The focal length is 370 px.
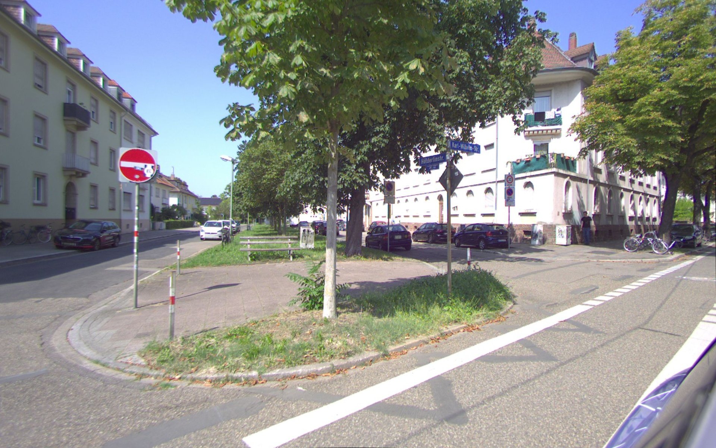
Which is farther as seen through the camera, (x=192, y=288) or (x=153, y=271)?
(x=153, y=271)

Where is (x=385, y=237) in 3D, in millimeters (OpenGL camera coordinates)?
(1664, -875, -18821)

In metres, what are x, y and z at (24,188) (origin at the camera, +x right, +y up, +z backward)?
(-18.07, 1.66, -20.37)

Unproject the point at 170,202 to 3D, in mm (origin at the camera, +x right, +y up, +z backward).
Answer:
(-36212, 3239, -73615)

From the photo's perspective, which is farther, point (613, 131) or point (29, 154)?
point (29, 154)

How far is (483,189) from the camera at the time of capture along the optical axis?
26.9 meters

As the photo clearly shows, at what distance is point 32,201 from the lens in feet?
69.0

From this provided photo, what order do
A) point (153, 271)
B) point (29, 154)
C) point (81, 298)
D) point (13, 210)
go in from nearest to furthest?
point (81, 298) < point (153, 271) < point (13, 210) < point (29, 154)

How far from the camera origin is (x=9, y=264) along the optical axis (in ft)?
42.8

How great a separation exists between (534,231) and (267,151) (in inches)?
635

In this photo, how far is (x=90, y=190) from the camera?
28.5 m

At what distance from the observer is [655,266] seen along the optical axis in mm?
13042

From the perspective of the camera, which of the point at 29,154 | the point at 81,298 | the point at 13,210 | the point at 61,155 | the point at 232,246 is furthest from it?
the point at 61,155

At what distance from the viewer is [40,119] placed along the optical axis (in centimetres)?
2200

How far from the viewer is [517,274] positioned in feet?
35.8

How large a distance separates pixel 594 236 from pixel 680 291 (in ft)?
59.6

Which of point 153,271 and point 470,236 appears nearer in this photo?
point 153,271

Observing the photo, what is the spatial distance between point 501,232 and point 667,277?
32.6ft

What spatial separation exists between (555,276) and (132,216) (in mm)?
38600

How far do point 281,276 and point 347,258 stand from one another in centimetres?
380

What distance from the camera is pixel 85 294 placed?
305 inches

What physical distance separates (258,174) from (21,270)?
13364 mm

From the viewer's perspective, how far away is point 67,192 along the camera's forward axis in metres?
25.7
